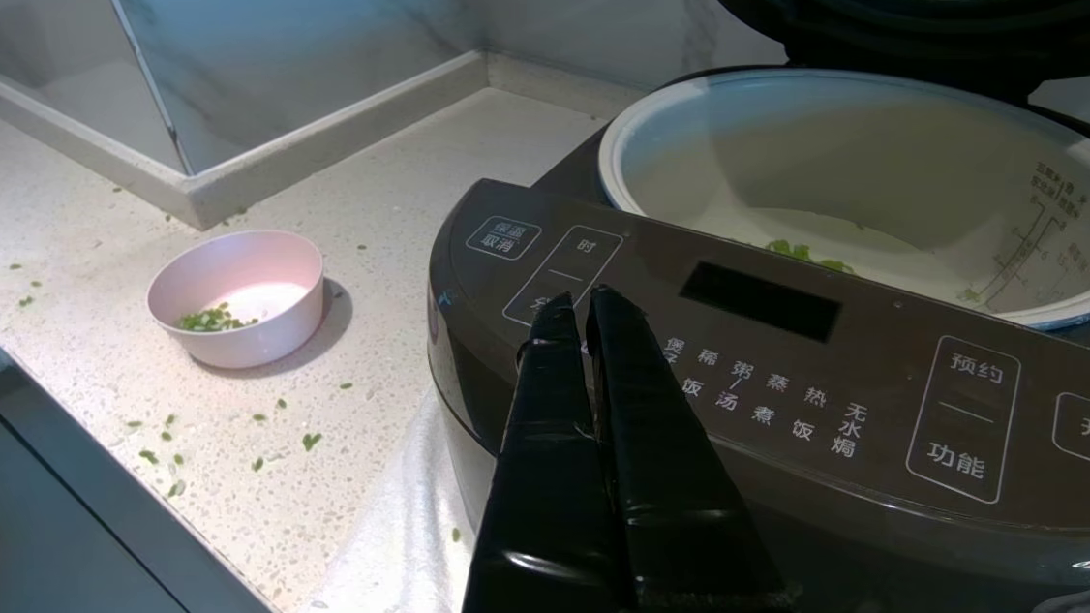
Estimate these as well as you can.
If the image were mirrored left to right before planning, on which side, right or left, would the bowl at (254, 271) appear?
Right

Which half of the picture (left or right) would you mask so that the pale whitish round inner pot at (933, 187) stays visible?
Left

